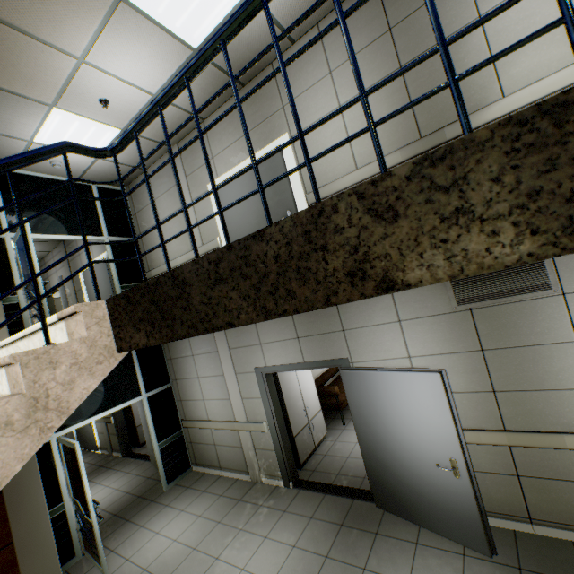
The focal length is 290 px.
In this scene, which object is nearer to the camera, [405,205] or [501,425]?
[405,205]

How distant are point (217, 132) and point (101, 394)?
17.6ft

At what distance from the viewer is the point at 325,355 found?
4.45 meters

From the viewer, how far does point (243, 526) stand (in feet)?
14.6

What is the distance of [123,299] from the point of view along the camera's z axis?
1466 millimetres

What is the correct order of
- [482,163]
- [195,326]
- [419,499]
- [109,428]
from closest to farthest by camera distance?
[482,163] < [195,326] < [419,499] < [109,428]

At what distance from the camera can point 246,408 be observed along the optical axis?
217 inches

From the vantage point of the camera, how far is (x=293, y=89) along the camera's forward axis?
4254 millimetres

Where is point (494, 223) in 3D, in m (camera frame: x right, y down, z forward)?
(0.44, -0.14, 0.61)

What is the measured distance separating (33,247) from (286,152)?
4145 mm

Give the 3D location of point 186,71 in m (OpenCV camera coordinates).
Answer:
(-0.49, -1.05, 1.39)

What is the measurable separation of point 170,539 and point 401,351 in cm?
472

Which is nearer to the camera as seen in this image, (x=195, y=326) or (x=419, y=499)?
(x=195, y=326)

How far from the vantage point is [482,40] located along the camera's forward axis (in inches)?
119

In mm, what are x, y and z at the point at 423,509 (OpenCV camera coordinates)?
(1702, 2774, 3572)

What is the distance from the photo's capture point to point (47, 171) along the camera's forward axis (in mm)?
5527

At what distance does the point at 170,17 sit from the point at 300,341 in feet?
14.9

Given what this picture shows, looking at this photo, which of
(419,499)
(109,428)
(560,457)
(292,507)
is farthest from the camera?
(109,428)

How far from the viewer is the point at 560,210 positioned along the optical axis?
1.82 feet

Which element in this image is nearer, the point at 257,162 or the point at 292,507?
the point at 257,162

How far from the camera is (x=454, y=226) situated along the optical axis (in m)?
0.65

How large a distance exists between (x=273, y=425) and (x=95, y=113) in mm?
5896

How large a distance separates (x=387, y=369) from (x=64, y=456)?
5476mm
